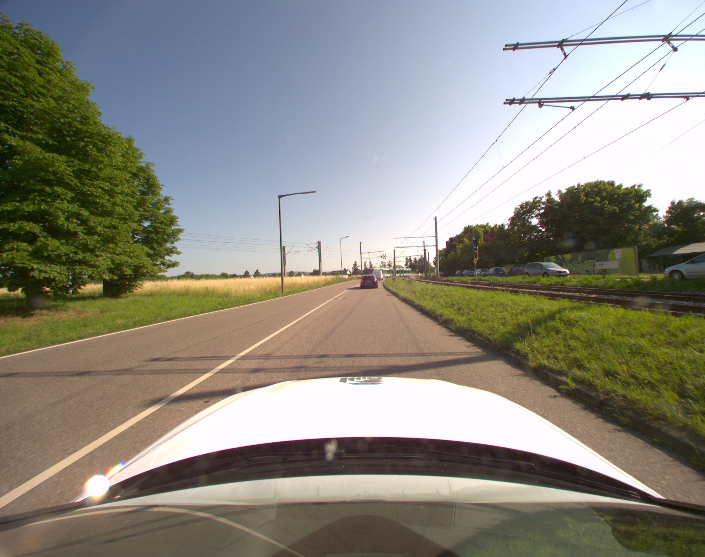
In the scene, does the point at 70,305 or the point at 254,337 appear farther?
the point at 70,305

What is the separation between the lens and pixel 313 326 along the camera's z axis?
7972mm

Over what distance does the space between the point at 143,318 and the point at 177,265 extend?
11.6 metres

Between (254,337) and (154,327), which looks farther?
(154,327)

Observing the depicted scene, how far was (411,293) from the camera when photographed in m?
15.5

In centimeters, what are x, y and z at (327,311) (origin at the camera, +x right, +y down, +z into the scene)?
(-124, 143, 1089)

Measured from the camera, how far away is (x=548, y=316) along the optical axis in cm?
526

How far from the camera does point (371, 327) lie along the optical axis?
7566 millimetres

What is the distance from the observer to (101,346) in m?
6.22

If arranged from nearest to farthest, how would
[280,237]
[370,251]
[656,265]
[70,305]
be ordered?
[70,305], [280,237], [656,265], [370,251]

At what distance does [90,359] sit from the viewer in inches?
203

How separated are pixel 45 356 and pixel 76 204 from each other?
7522 mm

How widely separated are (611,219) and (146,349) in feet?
184

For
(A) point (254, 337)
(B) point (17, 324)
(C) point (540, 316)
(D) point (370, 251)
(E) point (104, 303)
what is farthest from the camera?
(D) point (370, 251)

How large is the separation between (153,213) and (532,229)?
55584 millimetres

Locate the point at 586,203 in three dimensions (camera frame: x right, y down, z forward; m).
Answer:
(37.11, -11.84, 42.76)

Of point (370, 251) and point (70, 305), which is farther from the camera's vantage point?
point (370, 251)

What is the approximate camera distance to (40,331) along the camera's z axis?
22.9 ft

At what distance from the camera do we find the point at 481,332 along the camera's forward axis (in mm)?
5913

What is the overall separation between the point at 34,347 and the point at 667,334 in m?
12.0

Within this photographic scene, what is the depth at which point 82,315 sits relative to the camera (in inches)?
405

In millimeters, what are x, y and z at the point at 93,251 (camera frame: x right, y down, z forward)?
(-11451, -1062, 11425)

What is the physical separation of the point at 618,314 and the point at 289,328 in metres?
7.18
